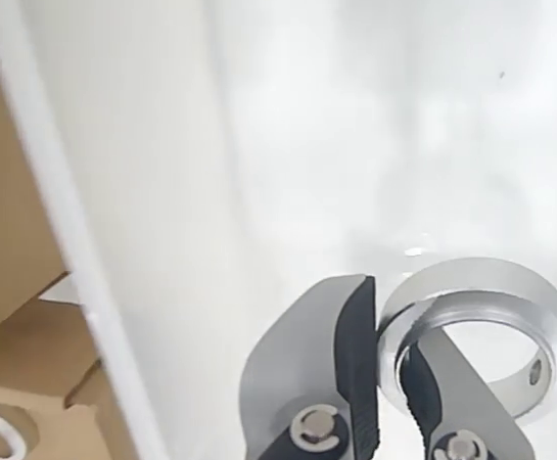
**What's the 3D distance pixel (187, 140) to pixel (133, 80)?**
2.9cm.

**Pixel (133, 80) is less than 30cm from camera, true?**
Yes.

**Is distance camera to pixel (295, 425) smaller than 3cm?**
No.

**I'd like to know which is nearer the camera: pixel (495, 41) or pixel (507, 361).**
Pixel (495, 41).

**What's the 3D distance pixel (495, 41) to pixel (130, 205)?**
17.1cm.

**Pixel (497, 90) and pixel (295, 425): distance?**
15.1cm.

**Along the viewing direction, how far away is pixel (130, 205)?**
24.8cm.

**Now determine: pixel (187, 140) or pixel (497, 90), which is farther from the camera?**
Pixel (187, 140).

